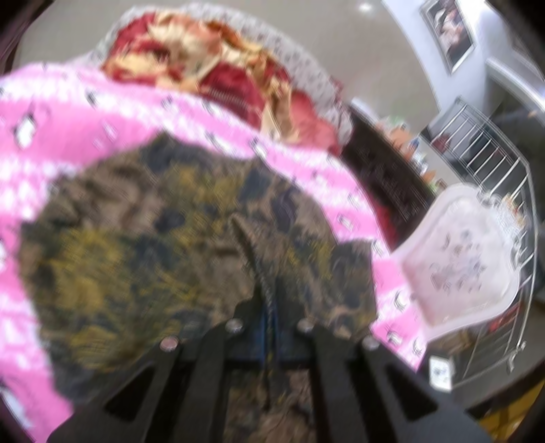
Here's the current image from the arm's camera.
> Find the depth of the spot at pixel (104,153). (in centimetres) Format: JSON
{"result_cm": 15.9}
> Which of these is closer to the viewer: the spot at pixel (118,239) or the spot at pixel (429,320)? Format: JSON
{"result": "spot at pixel (118,239)"}
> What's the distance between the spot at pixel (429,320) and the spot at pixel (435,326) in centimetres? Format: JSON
{"result_cm": 3.8}
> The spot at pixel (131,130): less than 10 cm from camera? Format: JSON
{"result": false}
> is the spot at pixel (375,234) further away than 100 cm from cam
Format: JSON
{"result": false}
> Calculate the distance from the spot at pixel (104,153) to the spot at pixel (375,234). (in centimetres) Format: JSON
{"result_cm": 56.3}
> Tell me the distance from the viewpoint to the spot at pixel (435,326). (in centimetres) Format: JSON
{"result_cm": 49.9}
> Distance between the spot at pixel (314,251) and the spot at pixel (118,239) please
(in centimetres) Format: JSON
{"result_cm": 24.9}
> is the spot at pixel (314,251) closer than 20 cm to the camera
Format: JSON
{"result": false}
